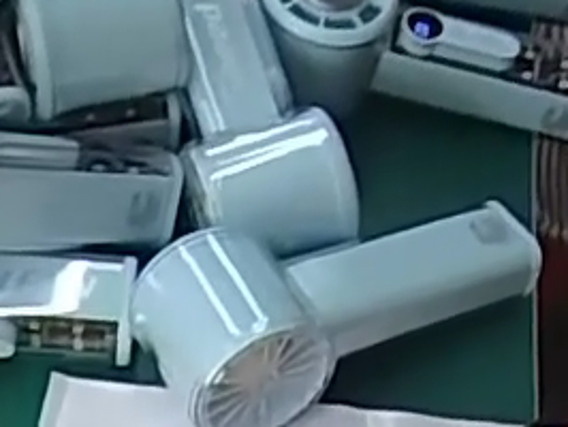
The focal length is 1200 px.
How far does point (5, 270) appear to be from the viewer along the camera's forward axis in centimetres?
45.2

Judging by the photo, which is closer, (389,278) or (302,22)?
(389,278)

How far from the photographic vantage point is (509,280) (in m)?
0.469

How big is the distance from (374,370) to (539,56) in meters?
0.165

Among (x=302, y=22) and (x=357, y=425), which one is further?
(x=302, y=22)

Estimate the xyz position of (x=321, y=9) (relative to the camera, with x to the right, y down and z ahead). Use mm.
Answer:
(15, -83, 500)

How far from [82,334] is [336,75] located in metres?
0.157

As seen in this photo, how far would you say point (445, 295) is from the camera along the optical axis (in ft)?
1.485

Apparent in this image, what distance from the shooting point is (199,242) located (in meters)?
0.427

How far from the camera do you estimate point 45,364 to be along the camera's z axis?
0.453 m

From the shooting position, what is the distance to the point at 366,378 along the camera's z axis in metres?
0.451

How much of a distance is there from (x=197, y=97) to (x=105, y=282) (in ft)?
0.277

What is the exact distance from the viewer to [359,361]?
44.8 centimetres

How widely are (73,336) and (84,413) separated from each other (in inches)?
1.15

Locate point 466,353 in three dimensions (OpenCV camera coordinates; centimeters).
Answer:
(7.3, 5.6, 47.3)

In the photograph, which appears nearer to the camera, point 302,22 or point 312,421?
point 312,421

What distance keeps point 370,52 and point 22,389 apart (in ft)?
0.648

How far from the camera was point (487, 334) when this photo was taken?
0.476 meters

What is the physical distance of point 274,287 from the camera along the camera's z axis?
427 mm

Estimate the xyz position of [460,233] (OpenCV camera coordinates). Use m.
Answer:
(0.069, 0.008, 0.471)
